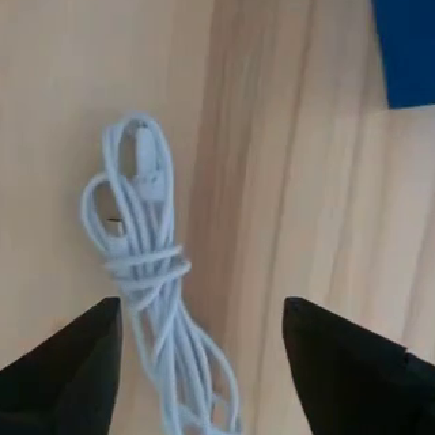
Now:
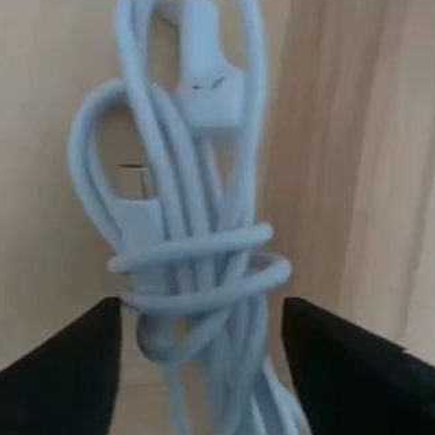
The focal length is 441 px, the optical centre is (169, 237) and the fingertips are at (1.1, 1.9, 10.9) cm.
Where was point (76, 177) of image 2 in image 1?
[86, 225]
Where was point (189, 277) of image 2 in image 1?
[142, 271]
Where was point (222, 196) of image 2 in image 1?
[157, 231]
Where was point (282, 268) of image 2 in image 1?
[187, 266]
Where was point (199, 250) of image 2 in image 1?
[146, 260]
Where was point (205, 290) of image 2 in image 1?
[150, 277]
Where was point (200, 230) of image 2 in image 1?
[146, 249]
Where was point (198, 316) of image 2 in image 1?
[147, 289]
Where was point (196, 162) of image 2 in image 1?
[144, 217]
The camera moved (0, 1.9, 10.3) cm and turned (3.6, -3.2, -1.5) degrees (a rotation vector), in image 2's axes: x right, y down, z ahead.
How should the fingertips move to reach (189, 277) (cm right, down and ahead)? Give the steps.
Match in image 1: (142, 271)
Lens distortion: too large to triangulate
Depth by eye: about 9.9 cm
Right of the camera = (x - centre x) * depth / focal length = (189 - 169) * 9.9 / 441 = 0.4 cm
Down from the camera = (y - centre y) * depth / focal length = (277 - 237) * 9.9 / 441 = 0.9 cm
Offset = (right, down, depth) - fingertips = (0.4, 0.9, 9.9) - (1.1, 1.9, 10.9) = (-0.7, -1.0, -1.0) cm
Between the fingers? maybe
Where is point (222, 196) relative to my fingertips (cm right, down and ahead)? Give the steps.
Match in image 1: (157, 231)
Lens distortion: small
Without the rotation = (157, 231) rotated by (-3.6, 3.2, 1.5) degrees = (181, 259)
Shift in y = 259 - 196 = 63 px
Pixels from centre = 259 - 237 = 22 px
Depth = (focal length * move down - pixels from centre * move ahead) / shift = (441 * 1.9 - 22 * 10.3) / 63 = (837.9 - 226.6) / 63 = 611.3 / 63 = 9.7 cm
Right of the camera = (x - centre x) * depth / focal length = (222 - 169) * 9.7 / 441 = 1.2 cm
Down from the camera = (y - centre y) * depth / focal length = (196 - 237) * 9.7 / 441 = -0.9 cm
Offset = (right, down, depth) - fingertips = (1.2, -0.9, 9.7) - (1.1, 1.9, 10.9) = (0.1, -2.8, -1.2) cm
Between the fingers? no
